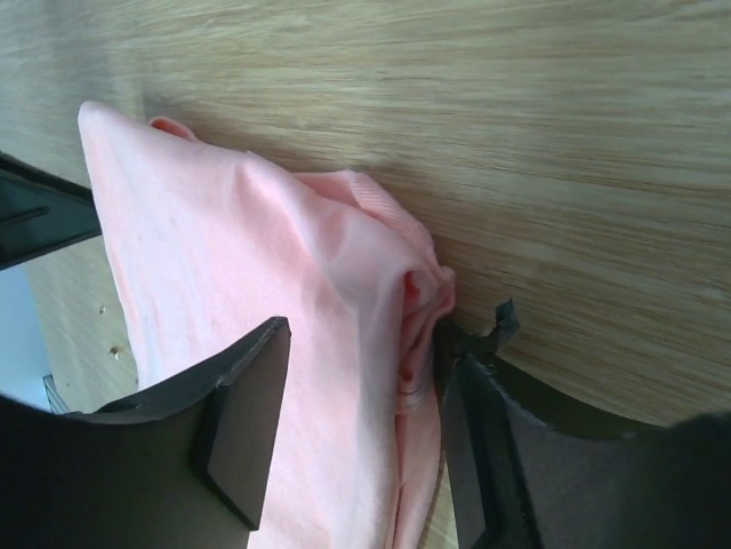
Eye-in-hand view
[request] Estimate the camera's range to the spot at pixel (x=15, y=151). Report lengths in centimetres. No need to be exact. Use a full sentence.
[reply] The camera sees the spot at pixel (x=15, y=151) at a depth of 50 cm.
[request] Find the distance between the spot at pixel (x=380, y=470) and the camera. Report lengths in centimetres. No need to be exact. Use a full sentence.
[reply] Looking through the camera, the spot at pixel (x=380, y=470) is about 15 cm away.
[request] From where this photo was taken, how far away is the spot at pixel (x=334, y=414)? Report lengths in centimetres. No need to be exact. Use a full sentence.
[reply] Along the camera's viewing axis, the spot at pixel (x=334, y=414) is 17 cm out.
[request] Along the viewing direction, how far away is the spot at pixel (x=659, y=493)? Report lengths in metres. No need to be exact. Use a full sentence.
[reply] The range from the camera to the spot at pixel (x=659, y=493) is 0.04 m.
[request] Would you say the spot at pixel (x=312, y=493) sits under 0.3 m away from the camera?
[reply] yes
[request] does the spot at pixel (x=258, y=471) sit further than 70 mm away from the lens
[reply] yes
